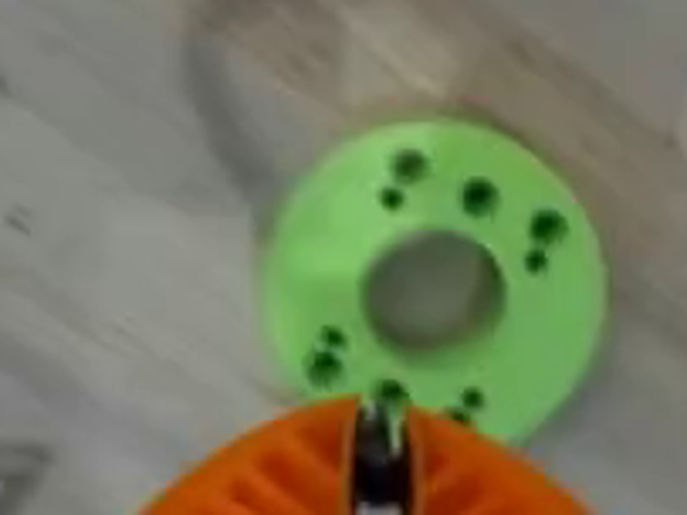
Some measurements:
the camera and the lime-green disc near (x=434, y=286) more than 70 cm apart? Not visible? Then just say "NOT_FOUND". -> No.
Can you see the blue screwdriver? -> No.
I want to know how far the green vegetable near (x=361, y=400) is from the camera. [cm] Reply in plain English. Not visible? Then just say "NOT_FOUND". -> NOT_FOUND
